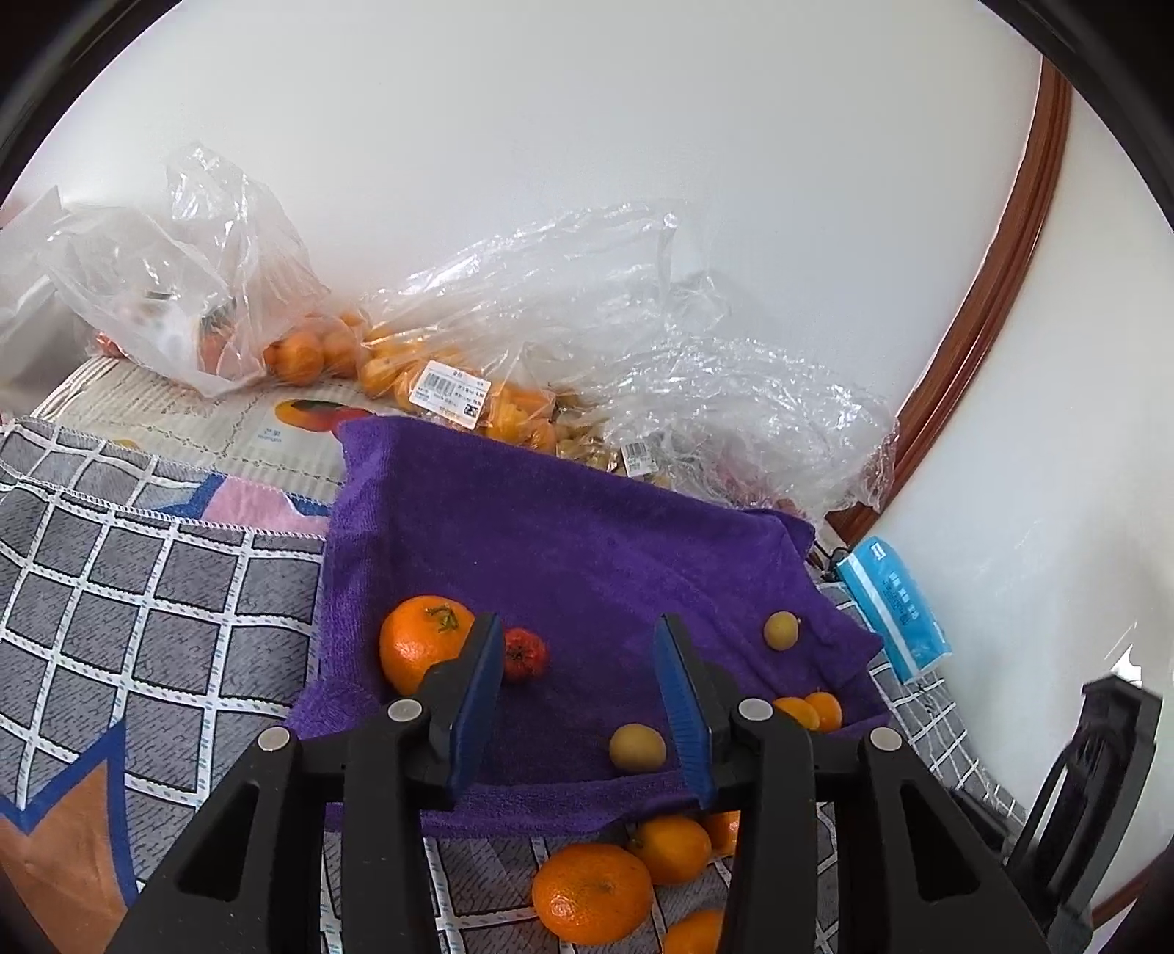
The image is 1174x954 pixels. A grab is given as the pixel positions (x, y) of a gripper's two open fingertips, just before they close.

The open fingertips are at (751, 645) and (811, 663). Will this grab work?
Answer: No

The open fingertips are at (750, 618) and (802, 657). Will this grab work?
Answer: Yes

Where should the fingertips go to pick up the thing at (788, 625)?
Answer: [[755, 605], [798, 667]]

